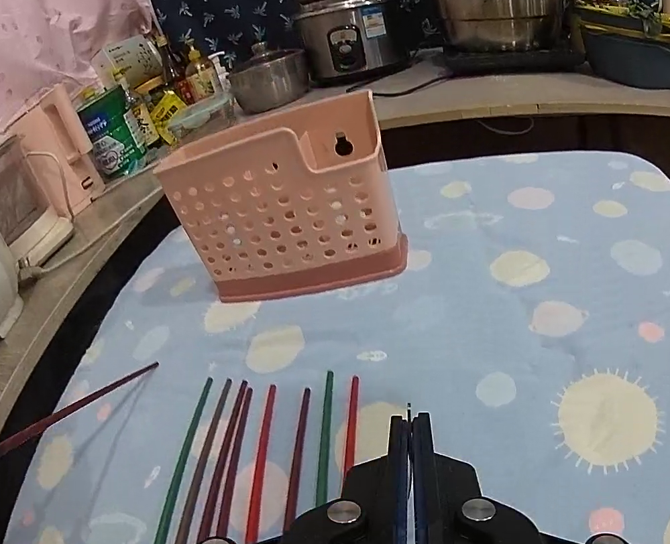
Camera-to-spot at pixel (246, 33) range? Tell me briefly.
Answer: 1106 mm from the camera.
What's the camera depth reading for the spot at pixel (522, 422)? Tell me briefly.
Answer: I'd say 205 mm.
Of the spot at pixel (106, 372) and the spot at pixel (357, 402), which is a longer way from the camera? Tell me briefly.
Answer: The spot at pixel (106, 372) is deeper.
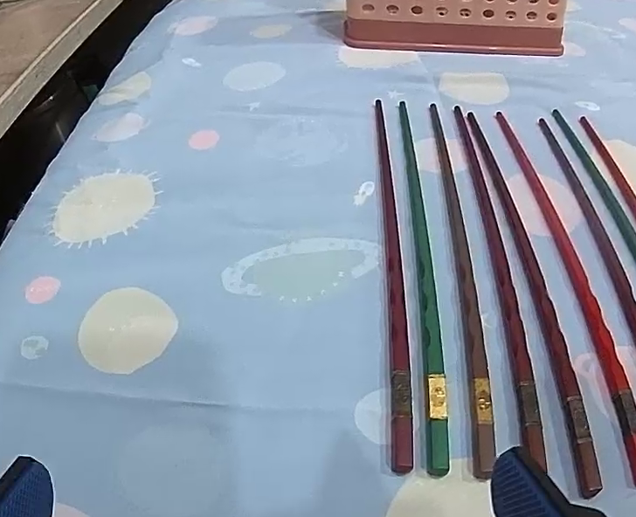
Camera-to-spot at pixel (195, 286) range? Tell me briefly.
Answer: 243 mm from the camera.
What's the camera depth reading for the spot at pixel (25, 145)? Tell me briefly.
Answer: I'd say 523 mm.
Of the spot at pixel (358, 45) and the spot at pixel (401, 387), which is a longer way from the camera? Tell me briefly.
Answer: The spot at pixel (358, 45) is deeper.
